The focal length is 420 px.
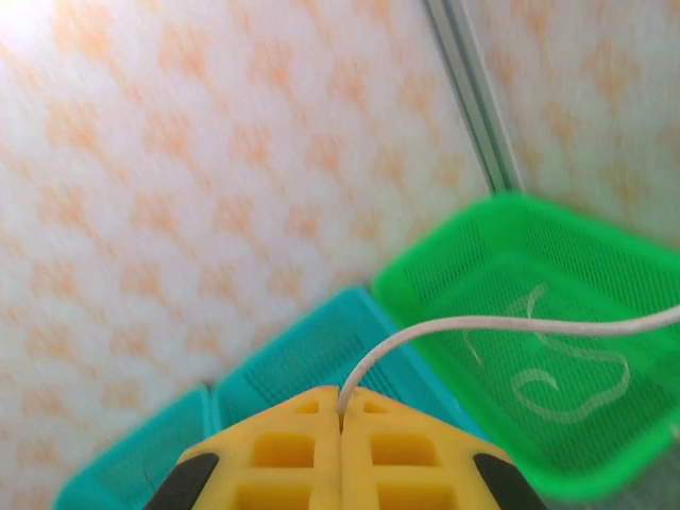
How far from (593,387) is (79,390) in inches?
25.38

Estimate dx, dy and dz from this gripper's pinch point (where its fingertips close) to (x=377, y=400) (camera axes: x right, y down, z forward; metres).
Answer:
(0.006, -0.005, -0.009)

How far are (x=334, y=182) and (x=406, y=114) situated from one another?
13.0cm

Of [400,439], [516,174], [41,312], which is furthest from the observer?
[516,174]

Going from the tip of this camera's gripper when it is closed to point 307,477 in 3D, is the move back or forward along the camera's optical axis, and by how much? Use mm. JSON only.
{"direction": "back", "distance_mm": 35}

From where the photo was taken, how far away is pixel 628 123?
37.3cm

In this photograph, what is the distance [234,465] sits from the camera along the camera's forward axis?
61mm

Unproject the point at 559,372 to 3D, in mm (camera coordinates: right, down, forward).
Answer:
(246, 138, 471)

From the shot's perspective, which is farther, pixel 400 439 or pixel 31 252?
pixel 31 252

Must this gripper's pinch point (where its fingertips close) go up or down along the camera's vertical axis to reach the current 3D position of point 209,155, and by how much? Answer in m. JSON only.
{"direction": "up", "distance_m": 0.149}

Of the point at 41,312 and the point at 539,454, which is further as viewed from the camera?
the point at 41,312

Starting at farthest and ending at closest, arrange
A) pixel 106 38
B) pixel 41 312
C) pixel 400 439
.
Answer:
pixel 41 312 → pixel 106 38 → pixel 400 439

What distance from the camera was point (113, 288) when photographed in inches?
20.50

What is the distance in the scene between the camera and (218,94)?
0.466 m

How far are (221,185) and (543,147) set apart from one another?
0.398m

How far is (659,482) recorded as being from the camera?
361 millimetres

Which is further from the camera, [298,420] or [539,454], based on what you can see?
[539,454]

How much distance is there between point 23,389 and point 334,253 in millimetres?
447

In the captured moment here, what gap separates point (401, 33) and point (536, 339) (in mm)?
411

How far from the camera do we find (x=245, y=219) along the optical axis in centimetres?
53.9

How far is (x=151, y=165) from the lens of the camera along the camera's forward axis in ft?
1.560

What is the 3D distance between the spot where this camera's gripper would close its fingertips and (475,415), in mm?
328

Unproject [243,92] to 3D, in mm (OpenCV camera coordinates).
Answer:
(-115, -182, 474)

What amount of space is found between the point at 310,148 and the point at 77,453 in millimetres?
558

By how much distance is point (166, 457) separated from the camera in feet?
2.015

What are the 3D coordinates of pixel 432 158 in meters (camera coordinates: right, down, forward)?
(0.125, -0.131, 0.587)

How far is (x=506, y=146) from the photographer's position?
0.569 meters
